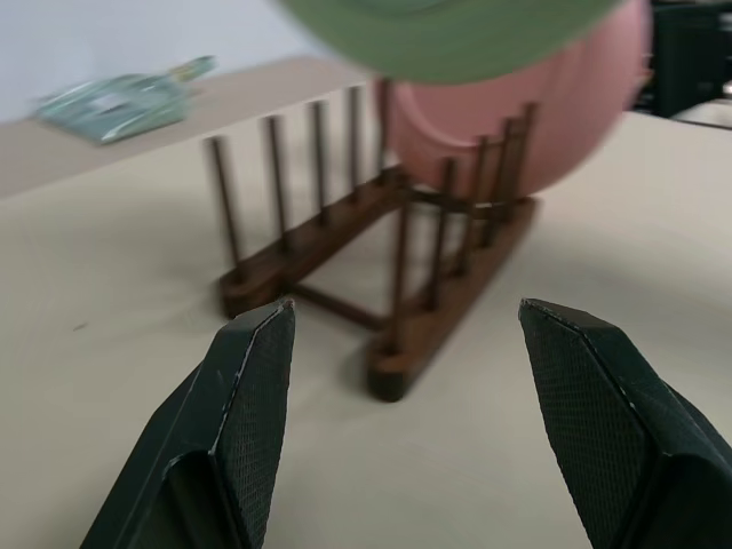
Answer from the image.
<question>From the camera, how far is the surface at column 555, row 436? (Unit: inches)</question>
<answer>I'd estimate 3.5in.</answer>
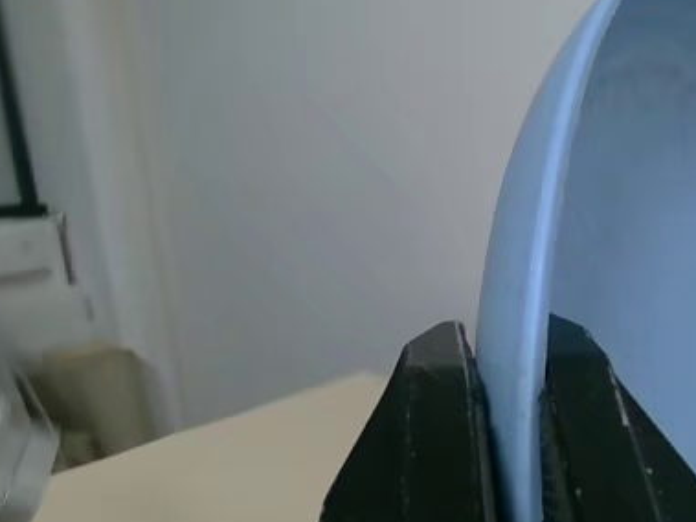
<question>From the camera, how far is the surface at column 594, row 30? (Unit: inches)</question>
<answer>I'd estimate 3.5in.</answer>
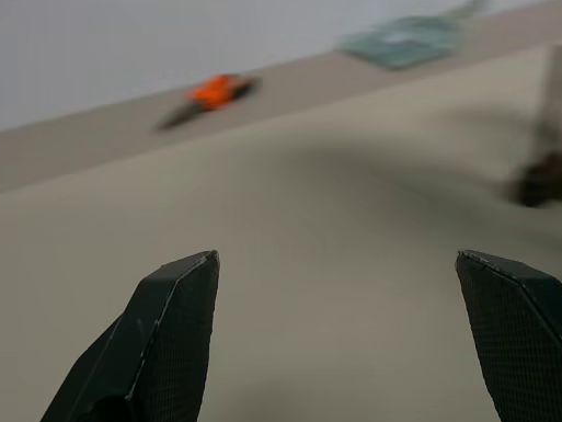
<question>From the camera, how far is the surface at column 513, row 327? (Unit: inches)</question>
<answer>I'd estimate 2.9in.</answer>
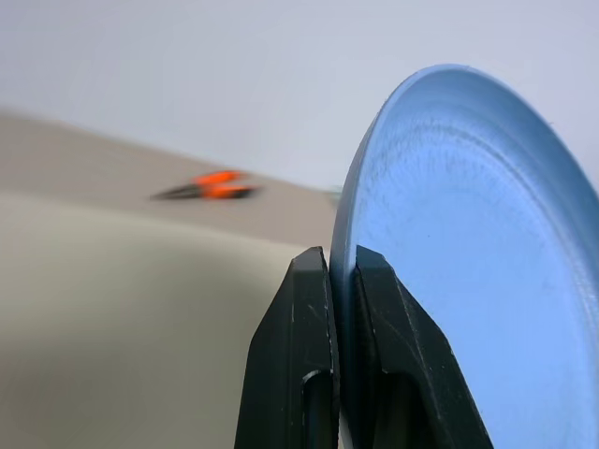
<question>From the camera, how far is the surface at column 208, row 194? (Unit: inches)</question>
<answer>I'd estimate 19.5in.</answer>
